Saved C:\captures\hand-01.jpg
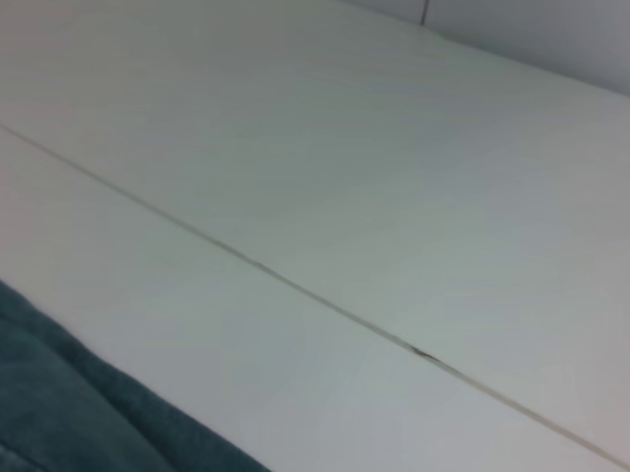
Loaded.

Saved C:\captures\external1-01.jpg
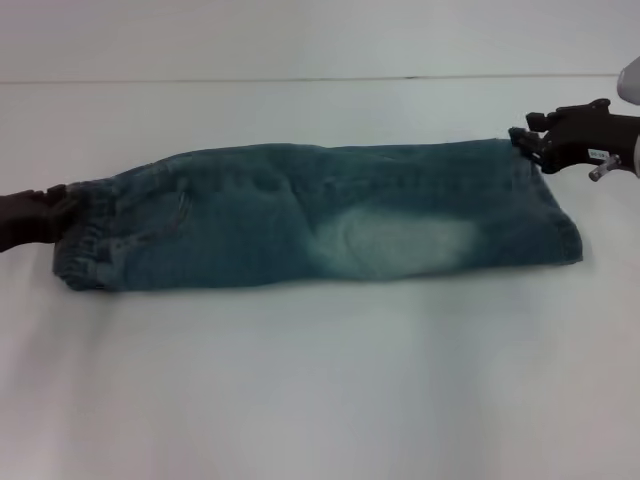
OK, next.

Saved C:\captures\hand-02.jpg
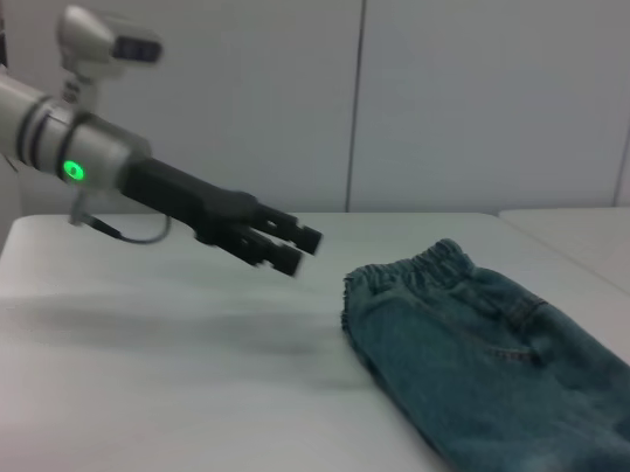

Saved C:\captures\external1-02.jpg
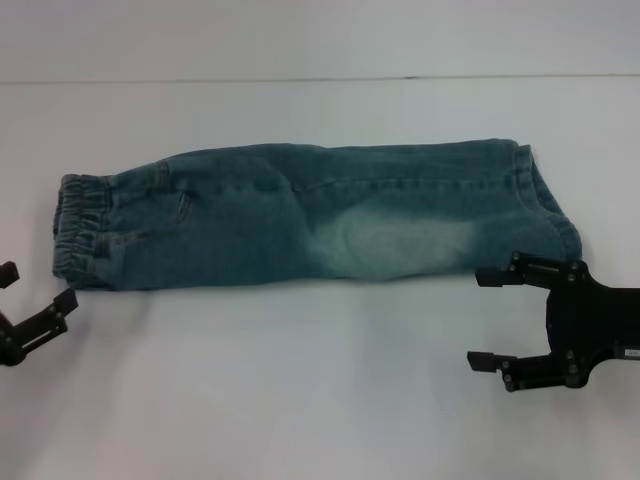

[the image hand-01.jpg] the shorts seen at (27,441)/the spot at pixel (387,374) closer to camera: shorts seen at (27,441)
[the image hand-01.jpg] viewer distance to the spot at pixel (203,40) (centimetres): 79.1
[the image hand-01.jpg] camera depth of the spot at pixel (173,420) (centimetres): 30.6
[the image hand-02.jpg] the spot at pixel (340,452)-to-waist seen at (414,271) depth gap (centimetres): 18.3
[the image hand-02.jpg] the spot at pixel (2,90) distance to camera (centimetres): 49.1
